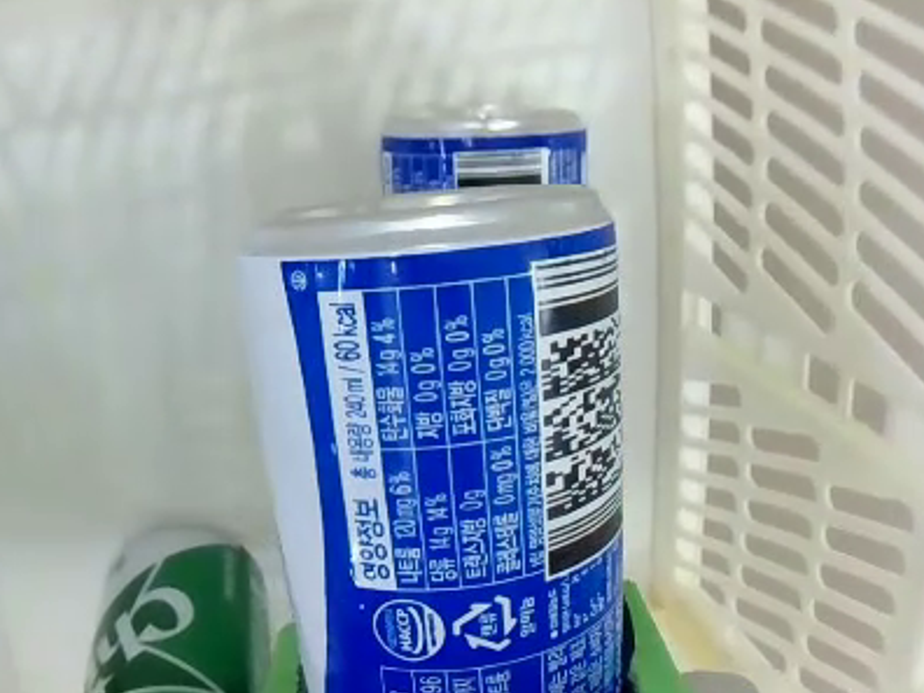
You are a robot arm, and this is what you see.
Question: Estimate the real-world distance between the blue can at x=435, y=150 and the green can at x=176, y=675. (in centimeters) Number only.
Answer: 14.1

Question: Nearer to camera: the blue can at x=435, y=150, or the barcode at x=575, y=290?
Answer: barcode

Question: Camera-to-green can at x=176, y=675 range? (in centimeters) Number only.
Answer: 19.9

Question: How big is the barcode at x=575, y=290 along its longest side? (in centimeters) Number only.
Answer: 4.0

